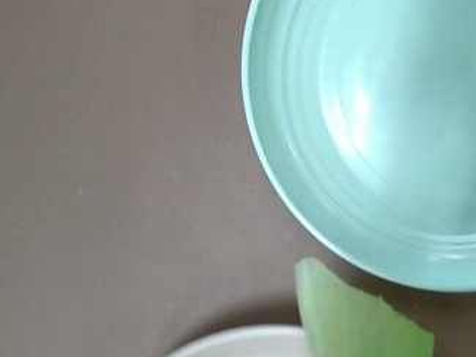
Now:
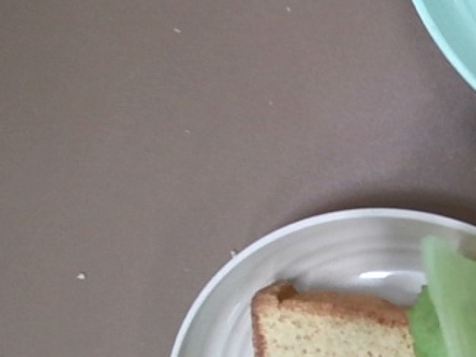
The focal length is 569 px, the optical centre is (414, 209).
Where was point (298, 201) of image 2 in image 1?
[195, 317]
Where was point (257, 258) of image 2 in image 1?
out of view
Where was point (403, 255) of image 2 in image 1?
[282, 354]
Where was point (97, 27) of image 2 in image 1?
[5, 189]
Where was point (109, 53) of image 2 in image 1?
[18, 210]
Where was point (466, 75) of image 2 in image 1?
[314, 233]
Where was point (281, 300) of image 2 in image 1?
out of view
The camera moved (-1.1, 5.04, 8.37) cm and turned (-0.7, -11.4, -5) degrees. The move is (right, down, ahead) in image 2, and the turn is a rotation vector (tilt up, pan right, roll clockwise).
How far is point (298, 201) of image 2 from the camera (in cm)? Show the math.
Same point in image 1: (195, 317)
Lens distortion: small
Corrected for the turn = (195, 317) rotated by (0.7, 11.4, 5) degrees = (310, 290)
Disparity in y = 290 − 201 = 89 px
Pixels from centre = 290 − 209 = 81 px
Depth = (focal length × move down − pixels from centre × move ahead) ÷ disparity = (569 × 5.04 − 81 × 8.37) ÷ 89 = (2867.76 − 677.97) ÷ 89 = 2189.79 ÷ 89 = 24.6 cm
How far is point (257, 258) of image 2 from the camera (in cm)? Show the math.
Same point in image 1: out of view, so can't triangulate
Estimated depth ≈ 22.2 cm
